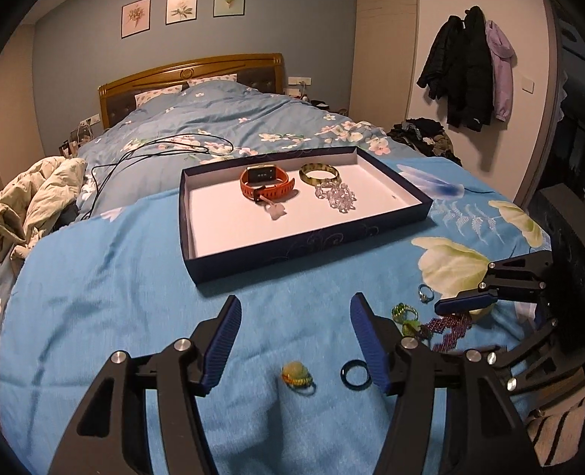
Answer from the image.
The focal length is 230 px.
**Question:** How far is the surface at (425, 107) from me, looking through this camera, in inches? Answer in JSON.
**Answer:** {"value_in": 57.9}

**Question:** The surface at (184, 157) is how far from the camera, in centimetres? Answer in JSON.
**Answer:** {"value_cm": 53.2}

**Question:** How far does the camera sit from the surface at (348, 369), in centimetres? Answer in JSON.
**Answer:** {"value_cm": 14.1}

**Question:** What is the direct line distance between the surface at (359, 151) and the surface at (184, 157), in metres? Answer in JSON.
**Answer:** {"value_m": 0.431}

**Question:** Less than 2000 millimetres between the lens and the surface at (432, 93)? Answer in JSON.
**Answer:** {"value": true}

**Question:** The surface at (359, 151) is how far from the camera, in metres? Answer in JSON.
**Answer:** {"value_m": 0.383}

